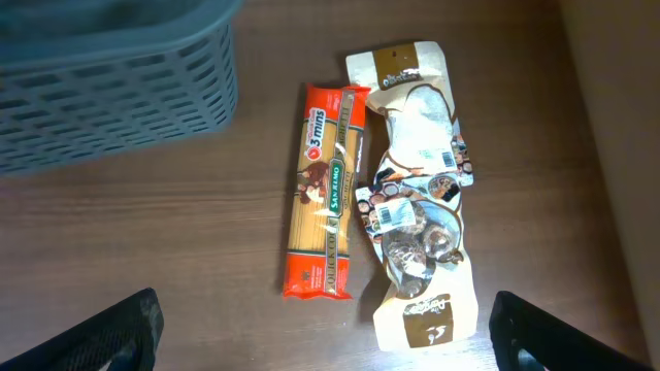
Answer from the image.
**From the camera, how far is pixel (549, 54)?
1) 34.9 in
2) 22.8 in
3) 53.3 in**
2

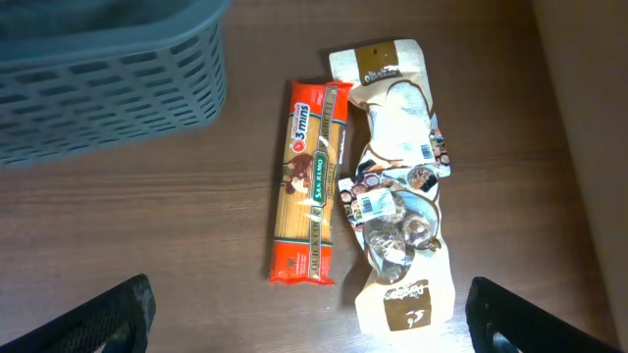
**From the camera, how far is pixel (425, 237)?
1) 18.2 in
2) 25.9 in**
1

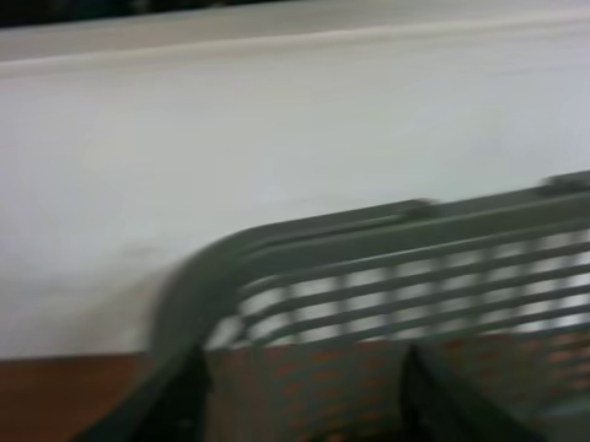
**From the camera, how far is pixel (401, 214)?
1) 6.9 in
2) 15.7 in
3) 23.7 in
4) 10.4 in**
4

